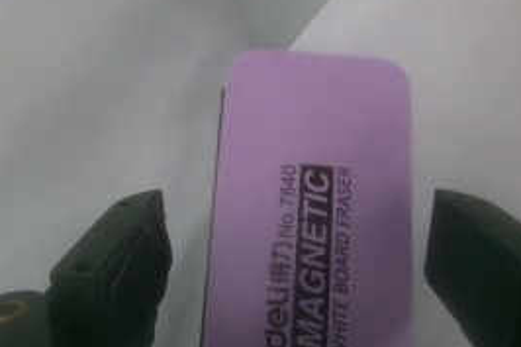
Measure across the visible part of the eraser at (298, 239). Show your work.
Real size ≈ 5.0 cm
Opposite edges: (212, 239), (410, 239)
Apparent size = 410 - 212 = 198 px
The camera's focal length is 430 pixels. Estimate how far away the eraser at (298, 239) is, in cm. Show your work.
Depth = focal length × real size / apparent size = 430 × 5.0 / 198 = 10.9 cm
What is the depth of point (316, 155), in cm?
11.2
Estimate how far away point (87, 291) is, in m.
0.066
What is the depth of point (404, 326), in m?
0.102
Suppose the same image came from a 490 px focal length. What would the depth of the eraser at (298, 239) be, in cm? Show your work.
Depth = focal length × real size / apparent size = 490 × 5.0 / 198 = 12.4 cm
